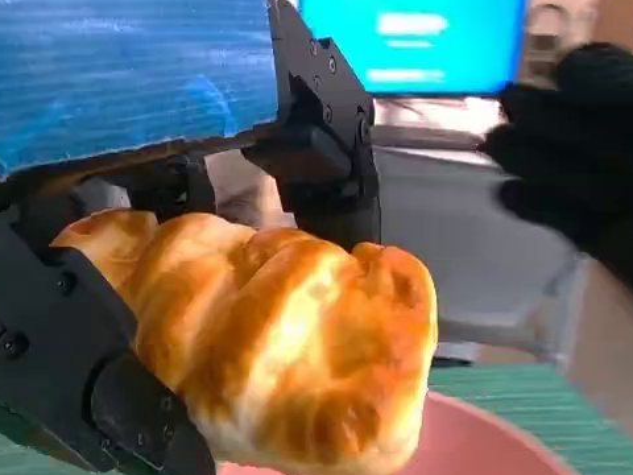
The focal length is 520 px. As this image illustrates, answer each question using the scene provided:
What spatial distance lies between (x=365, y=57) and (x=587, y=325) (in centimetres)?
158.9

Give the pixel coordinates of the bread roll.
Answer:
[281, 351]

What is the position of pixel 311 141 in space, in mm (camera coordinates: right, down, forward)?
(-1, -24, 128)

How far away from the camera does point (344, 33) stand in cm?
126.5

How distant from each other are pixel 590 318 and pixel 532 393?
2.004m

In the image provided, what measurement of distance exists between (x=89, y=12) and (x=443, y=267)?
1.187 metres

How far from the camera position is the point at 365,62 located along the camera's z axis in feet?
4.261

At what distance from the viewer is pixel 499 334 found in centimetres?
124.2

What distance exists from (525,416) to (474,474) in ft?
0.589

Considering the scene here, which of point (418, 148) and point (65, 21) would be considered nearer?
point (65, 21)

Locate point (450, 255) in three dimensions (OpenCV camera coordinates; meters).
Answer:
(0.297, 0.039, 1.180)

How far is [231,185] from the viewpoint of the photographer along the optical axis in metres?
2.887

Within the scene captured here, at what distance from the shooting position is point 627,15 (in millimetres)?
3877

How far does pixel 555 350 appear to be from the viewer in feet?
4.040

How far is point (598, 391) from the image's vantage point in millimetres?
1798

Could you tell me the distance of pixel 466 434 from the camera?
0.340 meters

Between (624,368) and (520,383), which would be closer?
(520,383)

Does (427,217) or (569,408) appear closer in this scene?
(569,408)
